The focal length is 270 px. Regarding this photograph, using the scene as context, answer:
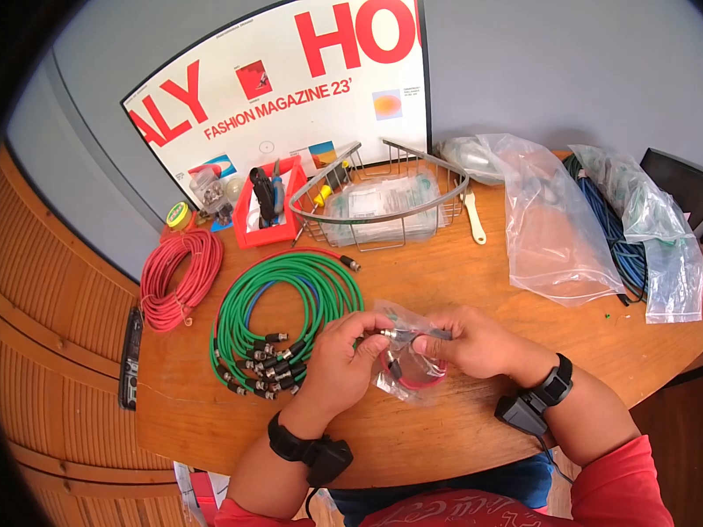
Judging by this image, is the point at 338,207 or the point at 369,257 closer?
the point at 369,257

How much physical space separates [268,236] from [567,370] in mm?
502

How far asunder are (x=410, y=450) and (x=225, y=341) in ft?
1.126

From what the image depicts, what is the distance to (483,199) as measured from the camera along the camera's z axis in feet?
1.486

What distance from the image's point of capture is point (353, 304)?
39.6cm

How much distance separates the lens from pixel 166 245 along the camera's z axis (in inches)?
20.87

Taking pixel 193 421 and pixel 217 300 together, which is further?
pixel 217 300

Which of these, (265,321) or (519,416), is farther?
(265,321)

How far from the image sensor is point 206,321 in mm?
471

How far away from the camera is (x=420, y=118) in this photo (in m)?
0.463

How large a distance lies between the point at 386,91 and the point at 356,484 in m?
0.623

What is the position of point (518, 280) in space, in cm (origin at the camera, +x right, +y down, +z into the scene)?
(22.4, 2.0, 31.4)

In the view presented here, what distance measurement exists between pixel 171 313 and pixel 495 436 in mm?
586

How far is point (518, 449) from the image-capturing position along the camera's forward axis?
235 millimetres

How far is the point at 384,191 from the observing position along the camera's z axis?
0.481 metres

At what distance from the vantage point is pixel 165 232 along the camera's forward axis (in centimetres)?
62.4

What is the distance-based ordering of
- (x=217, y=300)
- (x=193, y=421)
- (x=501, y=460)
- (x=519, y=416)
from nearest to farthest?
1. (x=519, y=416)
2. (x=501, y=460)
3. (x=193, y=421)
4. (x=217, y=300)

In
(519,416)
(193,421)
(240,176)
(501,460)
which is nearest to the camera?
(519,416)

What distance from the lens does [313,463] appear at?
0.242 meters

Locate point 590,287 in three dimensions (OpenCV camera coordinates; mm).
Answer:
(383, 31, 309)

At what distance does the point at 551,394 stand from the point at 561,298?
0.613 ft

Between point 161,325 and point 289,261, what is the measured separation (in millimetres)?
338

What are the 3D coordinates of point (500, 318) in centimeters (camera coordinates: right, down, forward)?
(21.2, 7.8, 34.0)
